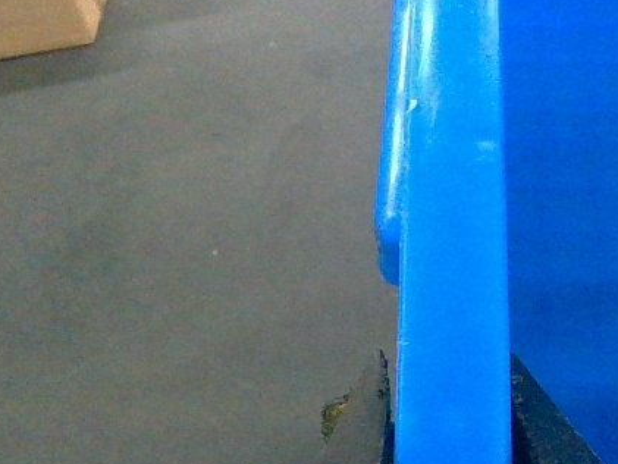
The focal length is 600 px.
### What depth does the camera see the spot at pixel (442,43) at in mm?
About 97 mm.

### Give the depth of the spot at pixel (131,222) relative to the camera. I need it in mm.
About 625 mm.

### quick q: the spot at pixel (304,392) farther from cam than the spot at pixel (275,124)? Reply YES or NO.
NO.

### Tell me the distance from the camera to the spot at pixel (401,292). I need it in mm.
About 79 mm.

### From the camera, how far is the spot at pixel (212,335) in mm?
About 499 mm.

